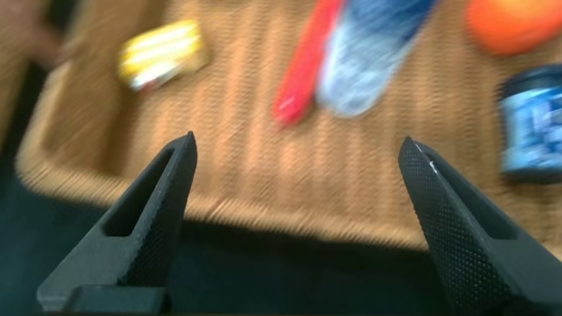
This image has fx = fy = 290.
distance camera to the blue tin near (534, 121): 8.3 inches.
estimated depth of pixel (511, 53): 10.1 inches.
pixel (361, 276) depth value: 9.1 inches.
pixel (201, 142) observed depth: 10.1 inches.
farther object (pixel (292, 18) | pixel (179, 262)): Pixel (292, 18).
the blue tin near (534, 121) → pixel (201, 142) length: 10.0 inches.
